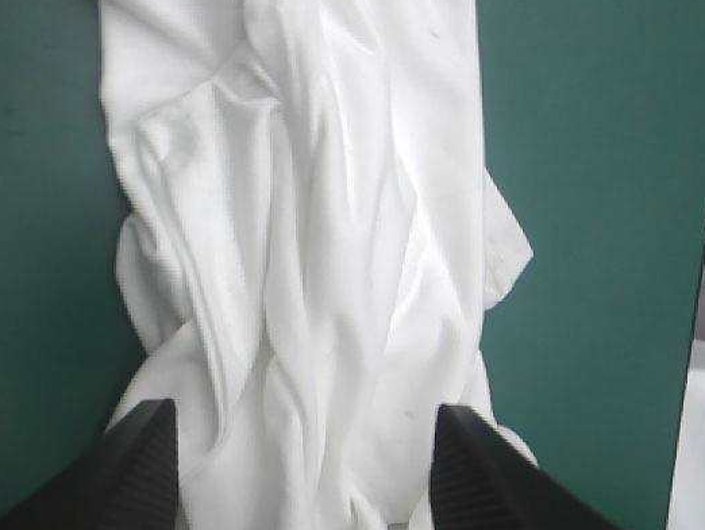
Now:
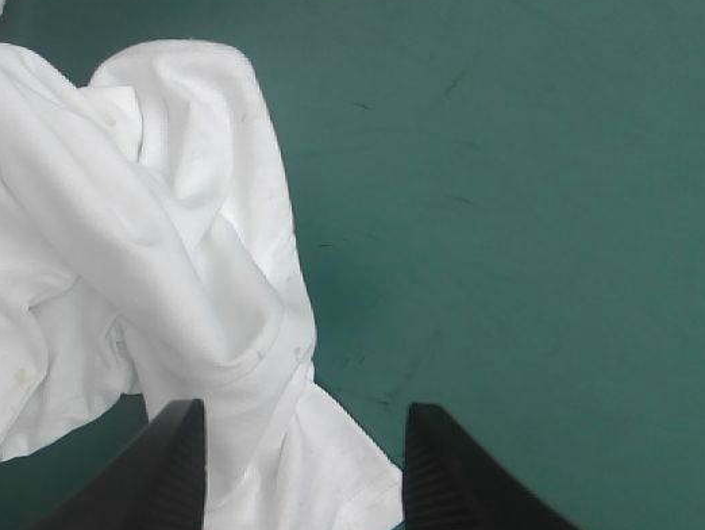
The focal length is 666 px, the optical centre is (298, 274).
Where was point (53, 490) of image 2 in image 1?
out of view
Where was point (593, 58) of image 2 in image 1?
[44, 81]
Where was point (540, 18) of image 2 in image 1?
out of view
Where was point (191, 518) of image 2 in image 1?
on the gripper
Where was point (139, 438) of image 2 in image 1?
on the gripper
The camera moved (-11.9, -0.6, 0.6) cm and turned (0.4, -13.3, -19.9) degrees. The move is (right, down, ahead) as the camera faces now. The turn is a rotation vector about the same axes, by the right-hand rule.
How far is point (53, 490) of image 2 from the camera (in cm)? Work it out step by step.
Same point in image 1: out of view, so can't triangulate
Estimated depth: about 26.6 cm
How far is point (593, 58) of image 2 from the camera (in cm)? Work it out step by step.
Same point in image 1: (44, 81)
Lens distortion: small
With the camera's turn undone = (44, 81) rotated by (-0.4, 13.3, 19.9) degrees = (281, 49)
Shift in x = 281 - 593 = -312 px
Pixels from centre = 281 - 298 = -17 px
Depth = (focal length * move right - pixels from centre * move ahead) / shift = (666 * (-11.9) - (-17) * 0.6) / (-312) = (-7925.4 - (-10.2)) / (-312) = -7915.2 / (-312) = 25.4 cm
